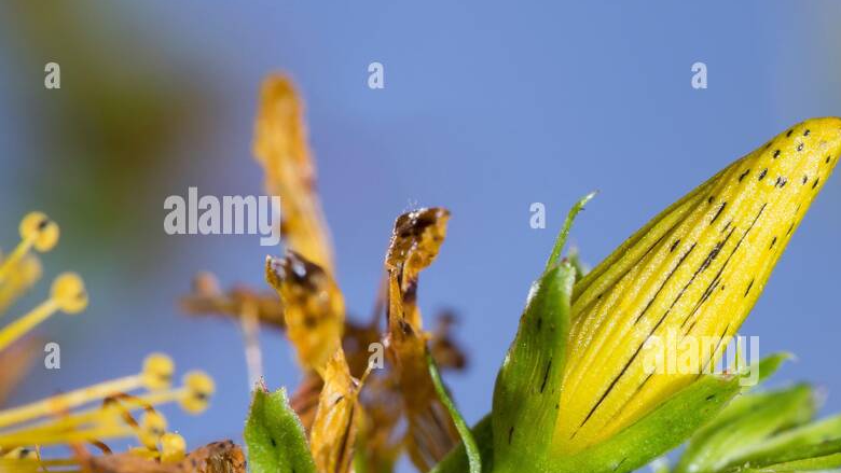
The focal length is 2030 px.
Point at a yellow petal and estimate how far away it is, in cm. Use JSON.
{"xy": [686, 283], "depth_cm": 5.2}
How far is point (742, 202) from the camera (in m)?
0.052
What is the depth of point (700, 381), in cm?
5.1
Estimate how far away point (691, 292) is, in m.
0.052
